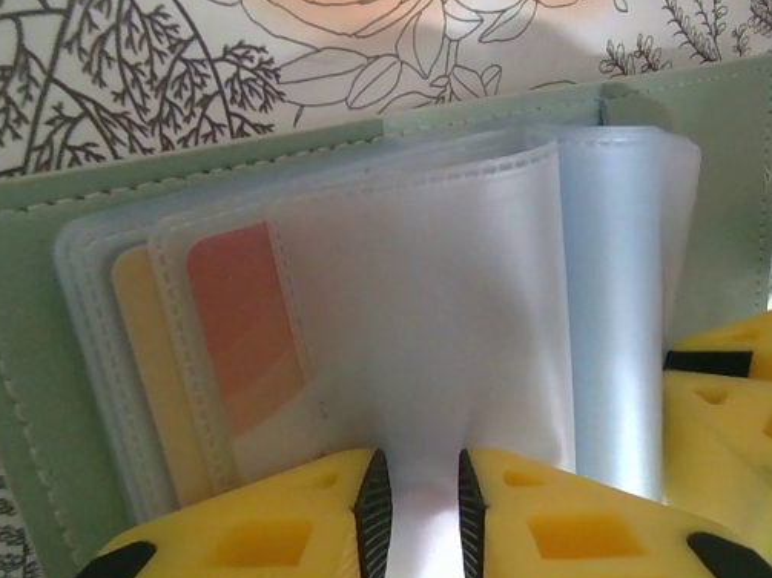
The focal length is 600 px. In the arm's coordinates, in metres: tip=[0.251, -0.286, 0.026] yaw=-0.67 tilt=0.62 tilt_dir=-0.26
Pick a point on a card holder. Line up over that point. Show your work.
Card holder: at (5, 347)
Going straight down, the gripper lands at: (416, 470)
Gap right in the picture ≈ -0.051 m
Gap up in the picture ≈ 0.029 m
Picture right, in the arm's axes = (cos(yaw), sin(yaw)) = (cos(-0.67), sin(-0.67)) = (0.784, -0.621)
Picture up, in the arm's axes = (-sin(yaw), cos(yaw)) = (0.621, 0.784)
Move = gap right × picture right + gap up × picture up = -0.051 × (0.784, -0.621) + 0.029 × (0.621, 0.784) = (-0.022, 0.054) m
Goal = tip + move = (0.251, -0.286) + (-0.022, 0.054) = (0.229, -0.232) m
Distance to move = √((-0.022)² + 0.054²) = 0.058 m
Lined up to begin with (within 0.02 m)? 0.058 ≥ 0.02, so no
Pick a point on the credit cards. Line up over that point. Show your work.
Credit cards: at (243, 331)
Going straight down, the gripper lands at: (416, 470)
Gap right in the picture ≈ -0.025 m
Gap up in the picture ≈ 0.029 m
Picture right, in the arm's axes = (cos(yaw), sin(yaw)) = (cos(-0.67), sin(-0.67)) = (0.784, -0.621)
Picture up, in the arm's axes = (-sin(yaw), cos(yaw)) = (0.621, 0.784)
Move = gap right × picture right + gap up × picture up = -0.025 × (0.784, -0.621) + 0.029 × (0.621, 0.784) = (-0.002, 0.038) m
Goal = tip + move = (0.251, -0.286) + (-0.002, 0.038) = (0.249, -0.248) m
Distance to move = √((-0.002)² + 0.038²) = 0.038 m
Lined up to begin with (within 0.02 m)? 0.038 ≥ 0.02, so no
